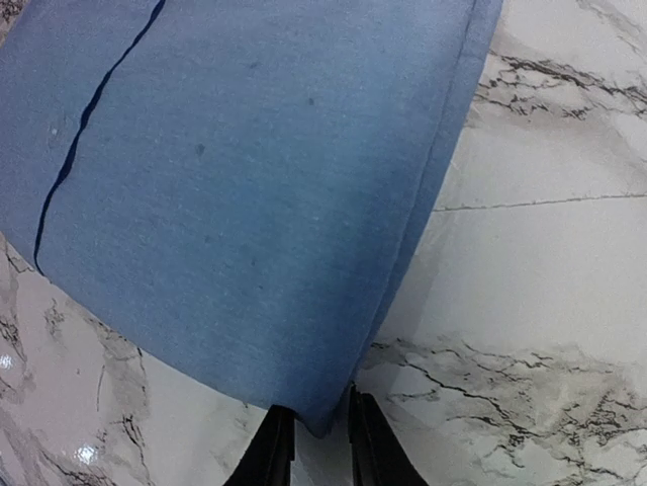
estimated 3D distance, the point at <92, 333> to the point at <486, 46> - 18.2 cm
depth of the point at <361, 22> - 9.6 cm
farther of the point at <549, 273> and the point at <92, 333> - the point at <92, 333>
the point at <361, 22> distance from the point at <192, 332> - 11.1 cm
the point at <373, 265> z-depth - 9.4 cm
